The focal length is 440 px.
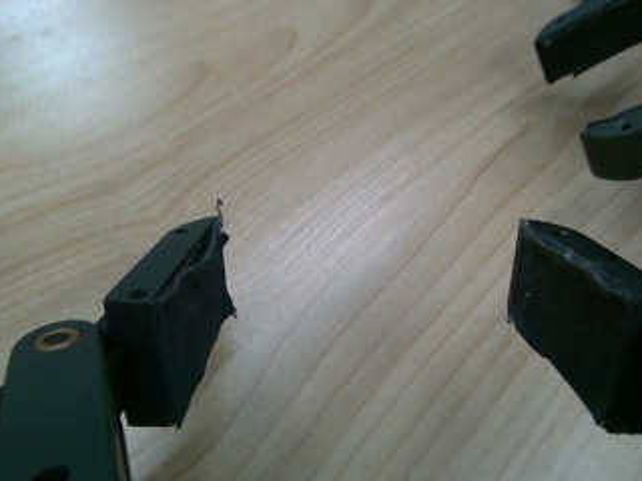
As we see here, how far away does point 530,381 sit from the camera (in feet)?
0.405

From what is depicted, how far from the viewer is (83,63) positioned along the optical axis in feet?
0.503

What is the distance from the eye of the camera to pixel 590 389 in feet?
0.237

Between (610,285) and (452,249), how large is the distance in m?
0.073

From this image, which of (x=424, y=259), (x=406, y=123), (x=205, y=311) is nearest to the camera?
(x=205, y=311)

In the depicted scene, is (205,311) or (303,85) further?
(303,85)

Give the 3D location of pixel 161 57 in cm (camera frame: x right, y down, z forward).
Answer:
(-5.9, -6.8, 16.1)

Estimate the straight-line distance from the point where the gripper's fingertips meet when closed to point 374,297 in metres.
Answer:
0.023

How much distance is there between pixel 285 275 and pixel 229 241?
0.019m

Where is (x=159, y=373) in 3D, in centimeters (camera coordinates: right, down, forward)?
(-2.6, 2.1, 6.9)

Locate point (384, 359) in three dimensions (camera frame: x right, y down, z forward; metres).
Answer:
(0.017, 0.033, 0.120)

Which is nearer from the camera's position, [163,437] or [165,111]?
[163,437]

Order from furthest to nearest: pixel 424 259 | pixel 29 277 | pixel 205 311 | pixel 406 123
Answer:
pixel 406 123
pixel 424 259
pixel 29 277
pixel 205 311

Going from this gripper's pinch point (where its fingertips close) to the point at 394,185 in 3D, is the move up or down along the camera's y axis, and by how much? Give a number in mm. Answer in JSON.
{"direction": "up", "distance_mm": 21}

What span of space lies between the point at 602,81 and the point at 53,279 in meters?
0.235

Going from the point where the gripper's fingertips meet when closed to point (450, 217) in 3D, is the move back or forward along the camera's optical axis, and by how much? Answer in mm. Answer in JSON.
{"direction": "forward", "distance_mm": 35}

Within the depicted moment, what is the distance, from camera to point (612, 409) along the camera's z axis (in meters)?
0.068

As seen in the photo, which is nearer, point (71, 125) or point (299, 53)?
point (71, 125)

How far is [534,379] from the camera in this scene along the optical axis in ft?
0.407

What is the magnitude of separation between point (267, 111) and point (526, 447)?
132 mm

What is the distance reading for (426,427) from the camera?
11.3 cm

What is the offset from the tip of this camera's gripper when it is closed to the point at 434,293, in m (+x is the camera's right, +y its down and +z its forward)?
(0.023, 0.014, 0.021)

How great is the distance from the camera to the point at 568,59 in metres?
0.167

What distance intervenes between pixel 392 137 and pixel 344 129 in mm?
18

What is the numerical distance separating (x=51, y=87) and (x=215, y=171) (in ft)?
0.210

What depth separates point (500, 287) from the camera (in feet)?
0.450

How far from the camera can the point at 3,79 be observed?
0.144 m
